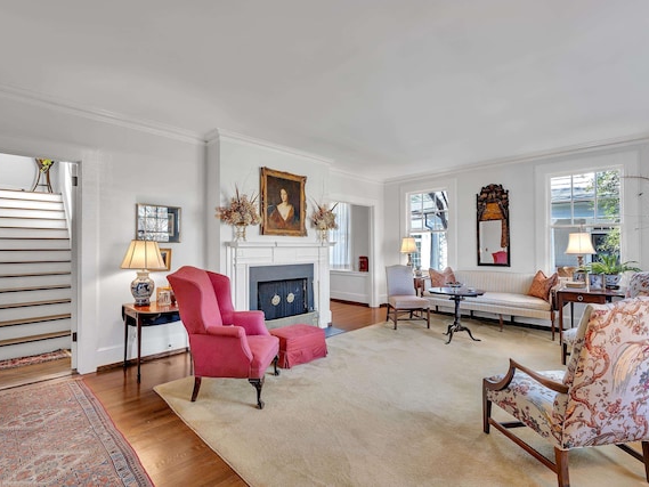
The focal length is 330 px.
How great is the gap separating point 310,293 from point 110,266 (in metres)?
2.64

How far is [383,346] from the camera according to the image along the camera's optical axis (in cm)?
424

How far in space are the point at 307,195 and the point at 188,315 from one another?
9.23ft

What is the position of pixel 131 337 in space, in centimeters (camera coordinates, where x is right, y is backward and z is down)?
(-212, -373, 103)

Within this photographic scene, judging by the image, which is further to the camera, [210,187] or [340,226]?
[340,226]

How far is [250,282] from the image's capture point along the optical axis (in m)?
4.44

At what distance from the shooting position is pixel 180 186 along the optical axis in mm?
4140

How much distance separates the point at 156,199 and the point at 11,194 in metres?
3.43

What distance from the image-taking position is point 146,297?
3.52m

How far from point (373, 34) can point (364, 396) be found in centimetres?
279

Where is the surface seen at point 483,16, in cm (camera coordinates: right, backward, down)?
(100, -208, -143)

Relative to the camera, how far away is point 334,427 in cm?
236

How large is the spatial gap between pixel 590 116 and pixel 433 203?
3017 millimetres

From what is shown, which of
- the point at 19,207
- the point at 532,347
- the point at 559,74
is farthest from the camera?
the point at 19,207

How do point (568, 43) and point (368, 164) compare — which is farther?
point (368, 164)

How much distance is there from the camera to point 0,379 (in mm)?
3250

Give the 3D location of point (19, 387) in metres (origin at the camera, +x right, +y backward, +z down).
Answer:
(-2.74, -3.08, 1.30)

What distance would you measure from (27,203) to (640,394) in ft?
24.7

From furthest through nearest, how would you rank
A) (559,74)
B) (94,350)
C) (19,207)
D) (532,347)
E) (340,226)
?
(340,226)
(19,207)
(532,347)
(94,350)
(559,74)

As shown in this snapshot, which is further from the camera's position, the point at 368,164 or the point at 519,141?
the point at 368,164

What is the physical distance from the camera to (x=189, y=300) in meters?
2.76

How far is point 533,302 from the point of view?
4.65 meters

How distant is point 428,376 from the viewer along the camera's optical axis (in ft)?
10.6
